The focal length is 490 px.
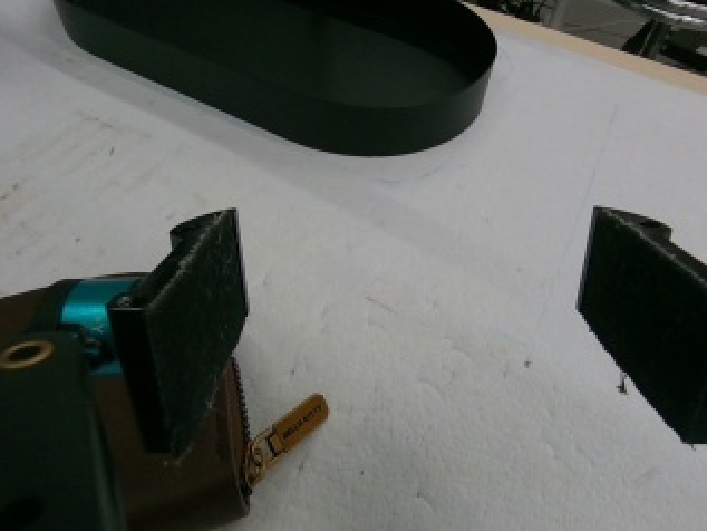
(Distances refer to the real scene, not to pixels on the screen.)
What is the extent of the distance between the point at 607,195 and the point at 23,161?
0.290 metres

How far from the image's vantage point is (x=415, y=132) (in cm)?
24.7

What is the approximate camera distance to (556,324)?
0.192 meters

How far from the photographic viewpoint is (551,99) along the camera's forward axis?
298 millimetres

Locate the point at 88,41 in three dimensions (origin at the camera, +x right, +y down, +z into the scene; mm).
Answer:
(-158, -134, 295)

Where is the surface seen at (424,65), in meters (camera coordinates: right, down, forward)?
(0.047, -0.131, 0.315)

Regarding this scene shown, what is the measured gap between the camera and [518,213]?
9.12 inches

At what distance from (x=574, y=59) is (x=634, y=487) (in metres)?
0.290

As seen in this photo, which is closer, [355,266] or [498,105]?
[355,266]

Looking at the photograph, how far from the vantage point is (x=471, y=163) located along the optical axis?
0.832 ft

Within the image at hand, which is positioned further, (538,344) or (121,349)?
(538,344)

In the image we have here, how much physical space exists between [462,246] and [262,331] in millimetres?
95

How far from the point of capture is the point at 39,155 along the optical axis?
242 mm

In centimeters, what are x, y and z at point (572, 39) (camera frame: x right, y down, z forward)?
(17.6, -18.2, 38.1)

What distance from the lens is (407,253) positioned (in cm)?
21.2

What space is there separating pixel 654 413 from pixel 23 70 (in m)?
0.363

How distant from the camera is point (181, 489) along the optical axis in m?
0.125

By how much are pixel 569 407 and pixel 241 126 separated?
20.9 centimetres

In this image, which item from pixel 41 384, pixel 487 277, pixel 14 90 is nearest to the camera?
pixel 41 384

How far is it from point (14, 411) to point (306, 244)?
159 millimetres

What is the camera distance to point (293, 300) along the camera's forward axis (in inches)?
7.65

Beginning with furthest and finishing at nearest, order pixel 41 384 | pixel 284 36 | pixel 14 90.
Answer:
pixel 284 36 → pixel 14 90 → pixel 41 384

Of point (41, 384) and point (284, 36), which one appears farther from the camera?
point (284, 36)
